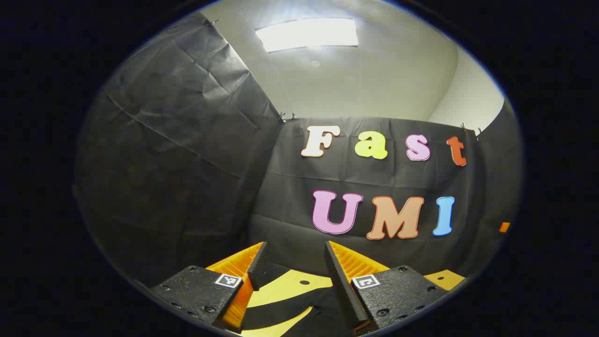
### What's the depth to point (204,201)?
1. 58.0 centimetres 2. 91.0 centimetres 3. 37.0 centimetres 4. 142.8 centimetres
1.

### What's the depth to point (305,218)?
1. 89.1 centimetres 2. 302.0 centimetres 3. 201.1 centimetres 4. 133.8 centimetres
1.

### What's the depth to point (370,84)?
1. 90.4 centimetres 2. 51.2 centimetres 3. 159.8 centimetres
3.

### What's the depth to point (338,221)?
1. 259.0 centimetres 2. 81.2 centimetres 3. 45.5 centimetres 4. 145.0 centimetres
2.

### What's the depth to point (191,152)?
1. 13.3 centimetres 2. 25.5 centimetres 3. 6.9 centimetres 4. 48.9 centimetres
4.

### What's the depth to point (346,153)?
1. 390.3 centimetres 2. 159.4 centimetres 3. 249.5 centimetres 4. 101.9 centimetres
4.

